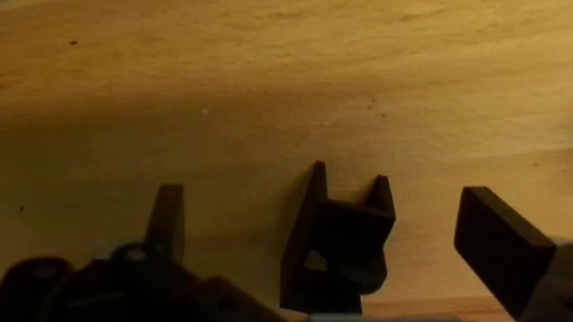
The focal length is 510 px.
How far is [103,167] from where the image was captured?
26.0cm

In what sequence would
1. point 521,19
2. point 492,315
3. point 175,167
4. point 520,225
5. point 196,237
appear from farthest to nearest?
point 492,315
point 196,237
point 175,167
point 521,19
point 520,225

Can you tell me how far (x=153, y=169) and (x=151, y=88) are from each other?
48mm

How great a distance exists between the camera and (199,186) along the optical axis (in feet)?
0.873

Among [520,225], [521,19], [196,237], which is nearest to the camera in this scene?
[520,225]

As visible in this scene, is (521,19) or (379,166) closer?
(521,19)

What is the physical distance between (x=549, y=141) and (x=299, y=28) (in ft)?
0.409

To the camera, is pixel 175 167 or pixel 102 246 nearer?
pixel 175 167

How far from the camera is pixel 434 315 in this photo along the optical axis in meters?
0.314

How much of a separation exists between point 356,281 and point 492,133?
0.091 metres

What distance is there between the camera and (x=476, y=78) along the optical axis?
0.228 meters

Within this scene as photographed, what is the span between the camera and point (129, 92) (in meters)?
0.234

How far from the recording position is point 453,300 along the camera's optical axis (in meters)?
0.307

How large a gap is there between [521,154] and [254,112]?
0.406 ft

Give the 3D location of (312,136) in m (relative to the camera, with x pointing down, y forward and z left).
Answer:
(-0.012, 0.247, -0.012)

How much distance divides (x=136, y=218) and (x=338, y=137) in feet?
0.397

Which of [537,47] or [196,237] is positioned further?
[196,237]

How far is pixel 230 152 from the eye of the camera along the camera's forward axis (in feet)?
0.830

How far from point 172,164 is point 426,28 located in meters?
0.135

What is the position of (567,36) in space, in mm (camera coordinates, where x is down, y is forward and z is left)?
(-50, 217, -111)

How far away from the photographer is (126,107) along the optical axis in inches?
9.41

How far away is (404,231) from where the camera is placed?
27.9cm

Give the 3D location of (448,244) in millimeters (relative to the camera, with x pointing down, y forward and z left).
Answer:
(43, 283, -84)
